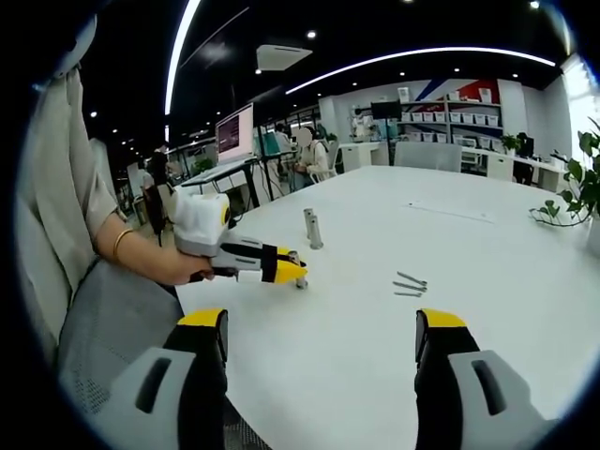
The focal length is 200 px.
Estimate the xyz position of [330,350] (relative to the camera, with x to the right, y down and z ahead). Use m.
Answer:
(0.019, 0.137, 0.187)

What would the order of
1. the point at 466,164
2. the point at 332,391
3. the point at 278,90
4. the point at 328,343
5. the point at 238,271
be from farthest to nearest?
the point at 466,164, the point at 278,90, the point at 238,271, the point at 328,343, the point at 332,391

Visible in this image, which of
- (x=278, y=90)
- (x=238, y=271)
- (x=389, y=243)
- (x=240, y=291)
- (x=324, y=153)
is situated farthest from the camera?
(x=324, y=153)

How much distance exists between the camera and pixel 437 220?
408 mm

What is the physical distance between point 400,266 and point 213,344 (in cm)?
28.5

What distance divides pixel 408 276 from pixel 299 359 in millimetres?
197

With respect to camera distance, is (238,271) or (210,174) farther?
(210,174)

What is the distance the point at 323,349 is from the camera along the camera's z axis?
0.19m

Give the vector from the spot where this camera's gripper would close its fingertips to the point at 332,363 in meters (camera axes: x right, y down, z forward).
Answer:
(0.016, 0.083, 0.045)

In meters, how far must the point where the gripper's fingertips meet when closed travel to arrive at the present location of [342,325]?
0.11

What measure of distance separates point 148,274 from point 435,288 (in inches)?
15.42

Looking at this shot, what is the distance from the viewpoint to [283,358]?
0.18 metres

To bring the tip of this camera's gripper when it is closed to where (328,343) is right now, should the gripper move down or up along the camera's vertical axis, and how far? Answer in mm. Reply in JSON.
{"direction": "down", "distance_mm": 72}

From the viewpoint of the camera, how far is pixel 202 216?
0.656 feet

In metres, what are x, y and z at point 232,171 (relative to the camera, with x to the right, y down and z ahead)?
(-0.301, -0.206, 0.684)

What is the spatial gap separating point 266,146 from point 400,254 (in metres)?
1.89

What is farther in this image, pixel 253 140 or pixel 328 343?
pixel 253 140

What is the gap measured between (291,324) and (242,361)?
0.261ft

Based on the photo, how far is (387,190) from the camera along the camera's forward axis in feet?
2.18

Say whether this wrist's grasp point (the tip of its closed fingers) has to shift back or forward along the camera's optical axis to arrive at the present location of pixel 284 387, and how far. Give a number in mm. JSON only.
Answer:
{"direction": "forward", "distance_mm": 23}

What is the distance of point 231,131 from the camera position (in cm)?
80.6

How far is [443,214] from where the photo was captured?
1.424 feet

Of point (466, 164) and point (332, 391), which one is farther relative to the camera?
point (466, 164)

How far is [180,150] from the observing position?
159.29 inches

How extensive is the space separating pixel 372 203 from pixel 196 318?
0.54 meters

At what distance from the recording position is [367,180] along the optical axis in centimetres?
83.8

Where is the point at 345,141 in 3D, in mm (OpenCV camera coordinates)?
(1053, -2734, 5942)
